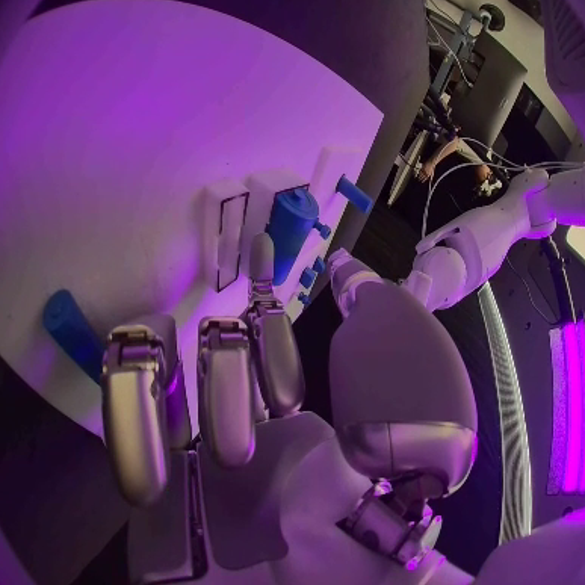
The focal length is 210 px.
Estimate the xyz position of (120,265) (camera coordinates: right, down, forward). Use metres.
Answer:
(-0.076, -0.010, 0.071)

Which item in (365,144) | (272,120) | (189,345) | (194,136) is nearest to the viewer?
(194,136)

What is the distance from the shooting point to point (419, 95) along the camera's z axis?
0.366 metres

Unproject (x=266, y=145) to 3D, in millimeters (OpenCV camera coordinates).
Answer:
(-16, -70, 110)

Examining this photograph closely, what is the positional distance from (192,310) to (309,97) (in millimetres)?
141

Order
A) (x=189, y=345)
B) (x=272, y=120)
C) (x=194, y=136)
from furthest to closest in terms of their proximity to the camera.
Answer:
(x=189, y=345) → (x=272, y=120) → (x=194, y=136)

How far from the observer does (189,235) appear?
99 mm

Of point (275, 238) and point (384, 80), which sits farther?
point (384, 80)

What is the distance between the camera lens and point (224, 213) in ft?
0.315

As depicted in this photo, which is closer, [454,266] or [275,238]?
[275,238]

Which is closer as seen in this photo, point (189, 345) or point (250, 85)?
point (250, 85)

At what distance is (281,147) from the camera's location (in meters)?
0.120

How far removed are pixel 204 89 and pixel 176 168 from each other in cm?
2.9

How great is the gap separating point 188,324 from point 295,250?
87 millimetres

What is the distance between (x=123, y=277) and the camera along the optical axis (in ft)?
0.244

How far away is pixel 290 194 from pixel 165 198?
2.86 inches

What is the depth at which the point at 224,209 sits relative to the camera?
0.310 ft

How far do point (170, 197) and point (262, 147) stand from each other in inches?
2.29

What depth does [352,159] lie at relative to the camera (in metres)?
0.223

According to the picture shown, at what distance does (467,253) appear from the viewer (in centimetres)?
26.4

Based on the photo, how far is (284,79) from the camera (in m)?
0.090

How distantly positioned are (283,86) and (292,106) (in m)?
0.015

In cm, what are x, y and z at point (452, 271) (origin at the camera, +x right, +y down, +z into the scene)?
(24.9, -2.8, 25.8)
